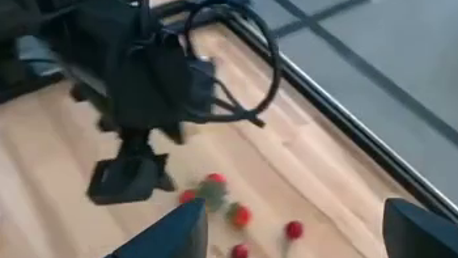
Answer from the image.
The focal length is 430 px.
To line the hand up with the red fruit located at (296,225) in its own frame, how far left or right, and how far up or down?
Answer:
Right 26 mm; down 233 mm
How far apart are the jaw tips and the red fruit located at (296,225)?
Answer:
About 440 mm
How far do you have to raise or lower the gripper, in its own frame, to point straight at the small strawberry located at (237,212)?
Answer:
Down 219 mm
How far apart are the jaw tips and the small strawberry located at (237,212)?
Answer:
About 443 mm
